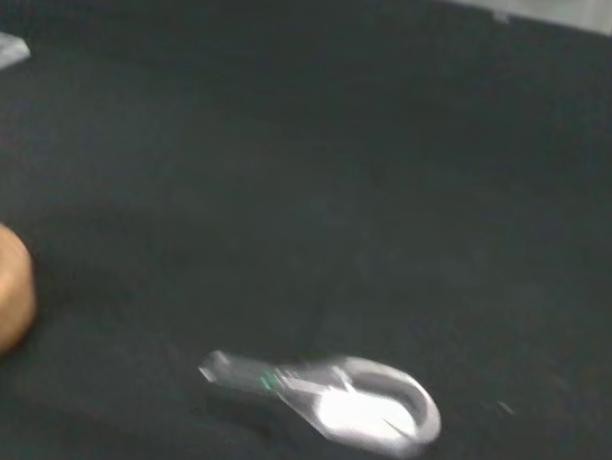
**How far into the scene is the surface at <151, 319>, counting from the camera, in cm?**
Depth: 35.1 centimeters.

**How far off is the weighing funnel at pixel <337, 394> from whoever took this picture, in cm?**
Maybe 31.3 centimeters.

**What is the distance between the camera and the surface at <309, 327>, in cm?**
Roughly 35.9 centimeters.

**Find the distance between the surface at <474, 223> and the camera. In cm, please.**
I'd estimate 45.8 centimeters.

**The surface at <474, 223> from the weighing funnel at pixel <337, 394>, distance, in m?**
Roughly 0.193 meters.

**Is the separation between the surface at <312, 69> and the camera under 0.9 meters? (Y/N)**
Y

